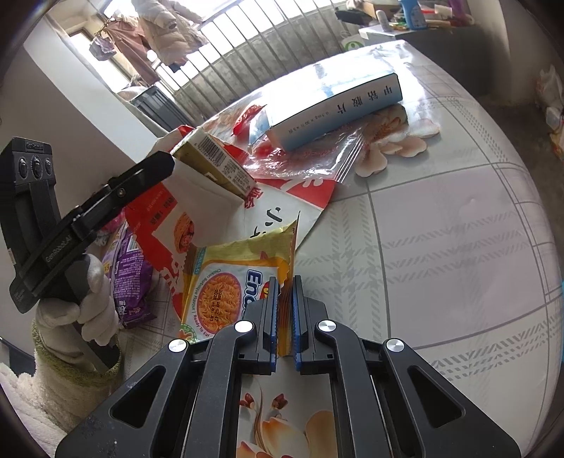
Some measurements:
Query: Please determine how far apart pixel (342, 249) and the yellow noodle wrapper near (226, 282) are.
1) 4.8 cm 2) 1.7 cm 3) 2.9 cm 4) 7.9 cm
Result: 4
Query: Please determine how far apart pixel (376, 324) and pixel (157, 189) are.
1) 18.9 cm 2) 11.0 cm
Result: 1
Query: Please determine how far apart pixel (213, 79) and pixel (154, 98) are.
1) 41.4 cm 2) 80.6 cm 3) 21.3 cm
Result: 2
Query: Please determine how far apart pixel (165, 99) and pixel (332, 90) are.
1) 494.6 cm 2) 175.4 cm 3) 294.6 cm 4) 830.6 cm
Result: 2
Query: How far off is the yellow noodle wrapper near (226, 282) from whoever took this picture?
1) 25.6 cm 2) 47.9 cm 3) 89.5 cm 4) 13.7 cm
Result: 4
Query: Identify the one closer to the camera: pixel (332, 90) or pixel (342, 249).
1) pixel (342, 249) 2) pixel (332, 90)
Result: 1
